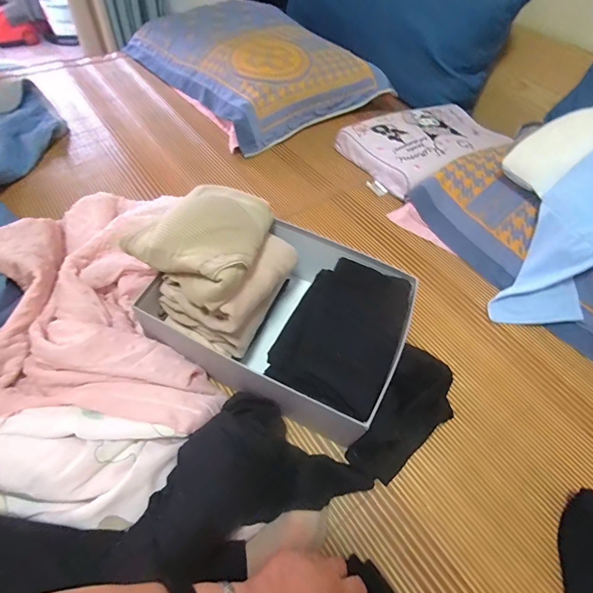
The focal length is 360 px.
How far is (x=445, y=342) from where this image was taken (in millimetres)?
604

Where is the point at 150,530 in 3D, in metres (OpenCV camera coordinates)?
(-0.147, 0.236, 0.366)

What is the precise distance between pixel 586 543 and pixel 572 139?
0.60 meters

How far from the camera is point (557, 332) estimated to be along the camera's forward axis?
613 mm

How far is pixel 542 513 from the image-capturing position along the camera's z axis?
456 millimetres

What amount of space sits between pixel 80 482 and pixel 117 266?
0.29m

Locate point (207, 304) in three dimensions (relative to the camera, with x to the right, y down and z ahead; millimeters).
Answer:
(-107, 9, 435)

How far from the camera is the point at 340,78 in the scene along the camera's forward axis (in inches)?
36.48

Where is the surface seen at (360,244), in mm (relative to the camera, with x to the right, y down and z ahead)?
(128, -103, 722)

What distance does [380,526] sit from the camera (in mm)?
442

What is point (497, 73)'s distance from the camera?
1.05 m

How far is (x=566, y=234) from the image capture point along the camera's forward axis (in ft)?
1.94

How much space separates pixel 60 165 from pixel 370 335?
76.4 centimetres

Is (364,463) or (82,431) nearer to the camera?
(82,431)

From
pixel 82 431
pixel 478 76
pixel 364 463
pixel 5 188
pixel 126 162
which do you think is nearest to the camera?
pixel 82 431

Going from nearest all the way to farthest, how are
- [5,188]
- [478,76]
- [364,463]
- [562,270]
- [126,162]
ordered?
[364,463] < [562,270] < [5,188] < [126,162] < [478,76]

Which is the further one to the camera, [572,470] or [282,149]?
[282,149]

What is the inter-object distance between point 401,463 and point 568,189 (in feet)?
1.72

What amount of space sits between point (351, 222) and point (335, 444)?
42.5 centimetres

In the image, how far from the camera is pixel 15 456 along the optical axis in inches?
14.42

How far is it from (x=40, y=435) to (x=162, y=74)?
100.2 centimetres

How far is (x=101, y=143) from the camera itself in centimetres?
85.2

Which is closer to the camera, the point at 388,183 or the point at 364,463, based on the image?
the point at 364,463
